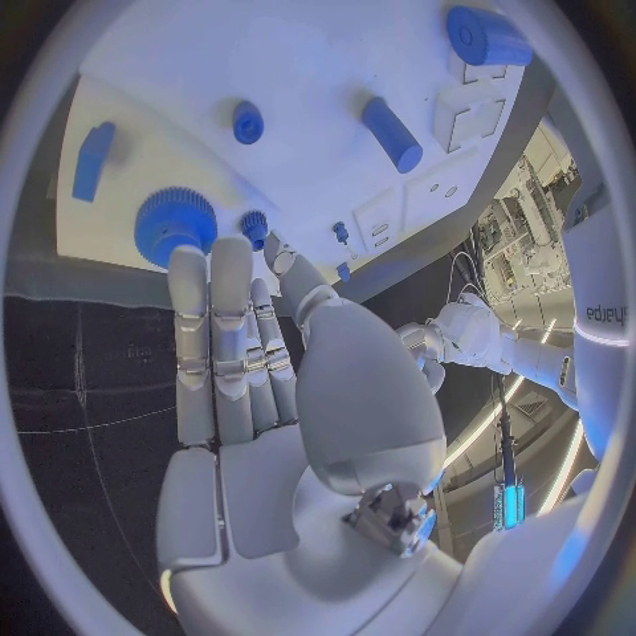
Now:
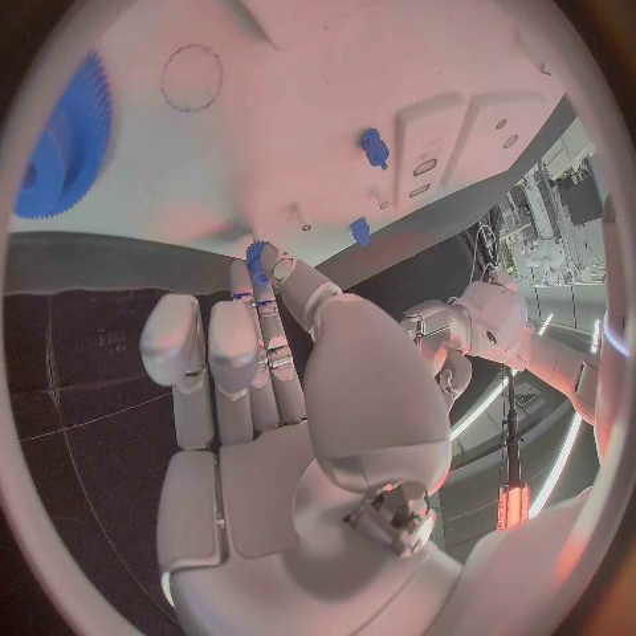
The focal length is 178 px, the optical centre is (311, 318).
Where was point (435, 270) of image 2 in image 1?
[423, 292]
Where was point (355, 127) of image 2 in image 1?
[328, 224]
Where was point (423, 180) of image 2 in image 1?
[381, 236]
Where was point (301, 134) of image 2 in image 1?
[299, 233]
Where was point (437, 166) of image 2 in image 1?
[390, 226]
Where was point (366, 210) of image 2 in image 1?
[345, 258]
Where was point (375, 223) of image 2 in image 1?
[353, 265]
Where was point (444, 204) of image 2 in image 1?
[412, 242]
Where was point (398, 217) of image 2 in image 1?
[373, 258]
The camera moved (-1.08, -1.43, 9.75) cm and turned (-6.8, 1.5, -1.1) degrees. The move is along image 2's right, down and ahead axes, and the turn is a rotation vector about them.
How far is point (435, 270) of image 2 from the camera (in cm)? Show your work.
In image 1: (423, 292)
Lens distortion: too large to triangulate
Depth ≈ 63.7 cm
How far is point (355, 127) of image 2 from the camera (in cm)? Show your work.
In image 1: (328, 224)
Lens distortion: too large to triangulate
Depth ≈ 8.3 cm
